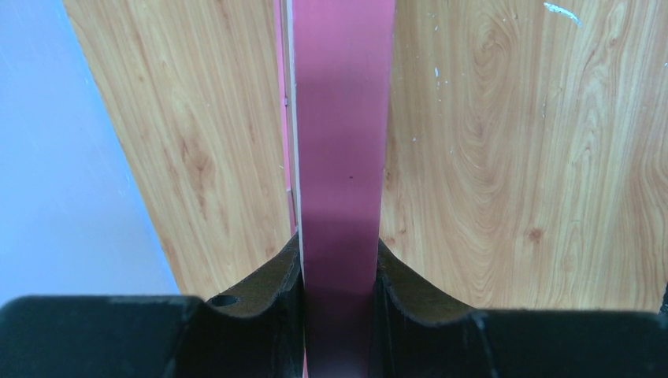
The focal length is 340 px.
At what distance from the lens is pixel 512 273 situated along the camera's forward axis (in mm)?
385

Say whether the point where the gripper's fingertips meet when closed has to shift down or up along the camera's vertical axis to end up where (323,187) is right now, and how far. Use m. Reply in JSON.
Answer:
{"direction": "up", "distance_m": 0.018}

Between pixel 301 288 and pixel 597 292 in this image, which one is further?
pixel 597 292

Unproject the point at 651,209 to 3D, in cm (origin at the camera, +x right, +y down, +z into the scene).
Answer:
(28.5, 1.6, 30.7)

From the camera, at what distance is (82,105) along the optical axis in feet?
1.637

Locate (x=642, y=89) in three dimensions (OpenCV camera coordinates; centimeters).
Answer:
(24.6, -8.4, 27.4)

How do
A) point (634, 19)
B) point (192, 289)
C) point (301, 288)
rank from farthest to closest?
point (192, 289), point (634, 19), point (301, 288)

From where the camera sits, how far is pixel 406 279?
0.280ft

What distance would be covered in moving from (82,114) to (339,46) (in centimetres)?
58.7

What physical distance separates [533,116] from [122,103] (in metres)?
0.538

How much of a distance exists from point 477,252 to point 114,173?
0.553 meters

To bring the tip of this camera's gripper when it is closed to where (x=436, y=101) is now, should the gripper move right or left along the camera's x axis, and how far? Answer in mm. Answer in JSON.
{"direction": "right", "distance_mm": 96}

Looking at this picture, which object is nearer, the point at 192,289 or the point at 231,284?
the point at 231,284

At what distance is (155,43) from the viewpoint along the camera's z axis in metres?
0.432

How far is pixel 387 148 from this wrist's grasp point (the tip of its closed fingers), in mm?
243

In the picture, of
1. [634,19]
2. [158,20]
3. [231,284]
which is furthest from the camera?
[231,284]

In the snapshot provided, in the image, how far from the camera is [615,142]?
0.970 ft

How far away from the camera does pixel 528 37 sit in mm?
287

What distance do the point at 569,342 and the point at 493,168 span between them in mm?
342

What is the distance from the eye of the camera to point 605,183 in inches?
12.28

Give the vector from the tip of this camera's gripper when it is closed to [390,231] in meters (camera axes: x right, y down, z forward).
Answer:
(0.063, 0.031, 0.272)

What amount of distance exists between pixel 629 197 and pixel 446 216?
16.6cm

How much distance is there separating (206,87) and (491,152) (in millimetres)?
347

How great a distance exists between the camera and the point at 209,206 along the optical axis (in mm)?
523

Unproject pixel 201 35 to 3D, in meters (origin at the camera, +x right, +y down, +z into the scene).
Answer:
(-0.165, -0.187, 0.403)

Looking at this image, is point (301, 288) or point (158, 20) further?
point (158, 20)

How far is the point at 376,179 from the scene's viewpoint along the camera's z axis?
0.251 feet
